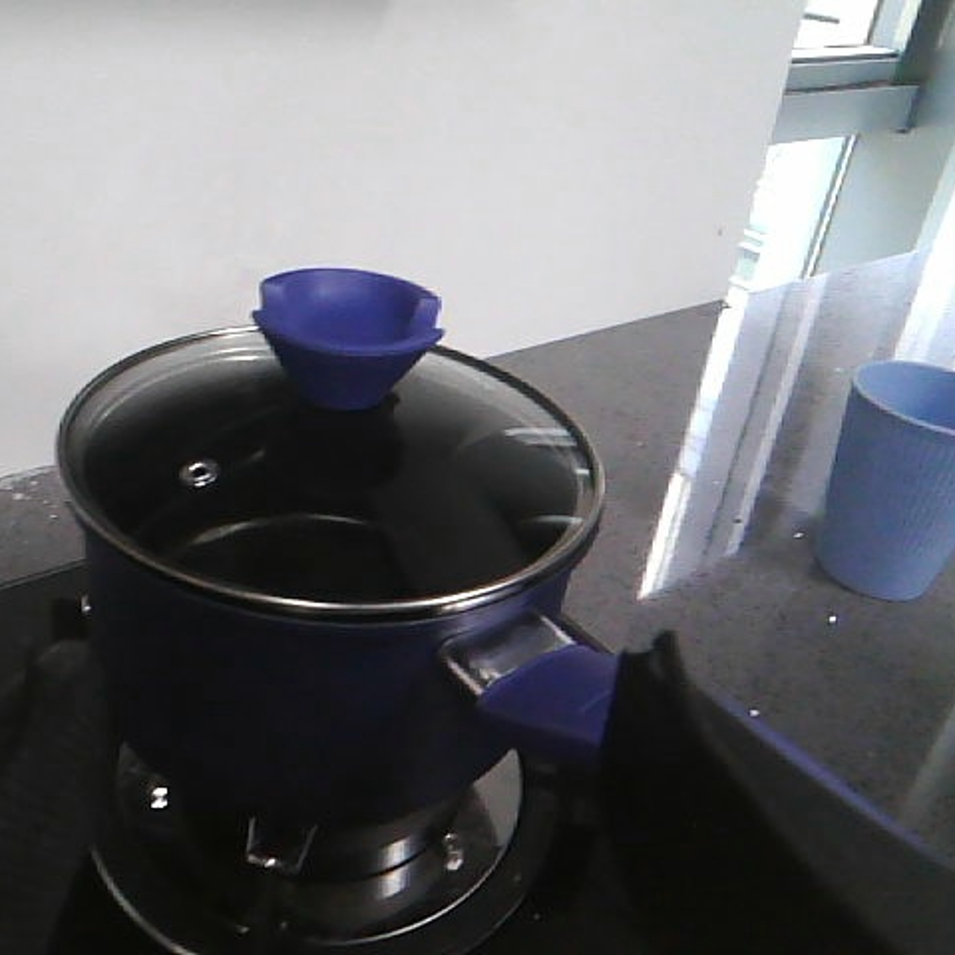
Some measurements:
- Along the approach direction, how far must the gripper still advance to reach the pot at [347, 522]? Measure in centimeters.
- 14 centimeters in the pointing direction.
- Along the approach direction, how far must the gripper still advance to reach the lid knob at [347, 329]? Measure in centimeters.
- 19 centimeters in the pointing direction.
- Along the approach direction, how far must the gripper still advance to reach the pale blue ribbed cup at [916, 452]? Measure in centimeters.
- 33 centimeters in the pointing direction.
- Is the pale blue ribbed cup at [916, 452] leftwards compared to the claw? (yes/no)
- no
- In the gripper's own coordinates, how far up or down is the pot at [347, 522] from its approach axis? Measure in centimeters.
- The up/down move of the end effector in its own frame that lines it up with the pot at [347, 522] is 4 centimeters down.
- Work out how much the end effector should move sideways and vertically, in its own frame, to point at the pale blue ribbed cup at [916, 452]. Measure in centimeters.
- The gripper should go 27 centimeters to the right and 10 centimeters down.
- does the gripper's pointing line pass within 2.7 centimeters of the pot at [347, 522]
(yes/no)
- no
